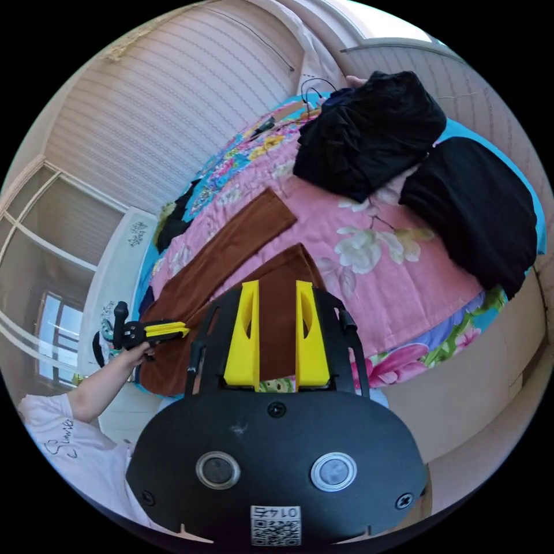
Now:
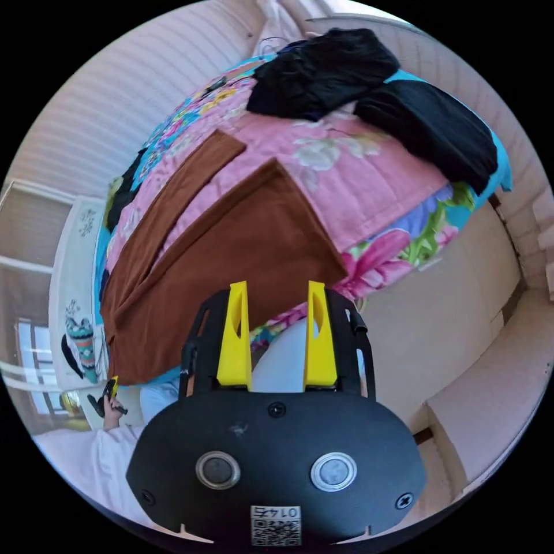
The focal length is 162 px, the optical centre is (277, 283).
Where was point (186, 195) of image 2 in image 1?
[234, 258]
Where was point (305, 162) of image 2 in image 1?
[345, 260]
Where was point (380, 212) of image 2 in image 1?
[405, 328]
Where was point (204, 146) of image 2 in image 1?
[253, 206]
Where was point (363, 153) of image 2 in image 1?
[402, 258]
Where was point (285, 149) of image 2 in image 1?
[329, 238]
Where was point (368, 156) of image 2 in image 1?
[407, 263]
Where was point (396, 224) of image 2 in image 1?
[418, 338]
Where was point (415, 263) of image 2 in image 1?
[431, 365]
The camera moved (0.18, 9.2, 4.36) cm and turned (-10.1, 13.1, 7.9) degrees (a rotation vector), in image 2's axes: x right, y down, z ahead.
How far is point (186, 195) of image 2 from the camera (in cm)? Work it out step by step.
In image 1: (234, 258)
Lens distortion: too large to triangulate
Estimated depth ≈ 30.2 cm
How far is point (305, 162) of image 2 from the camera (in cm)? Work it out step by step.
In image 1: (345, 260)
Lens distortion: too large to triangulate
Estimated depth ≈ 20.2 cm
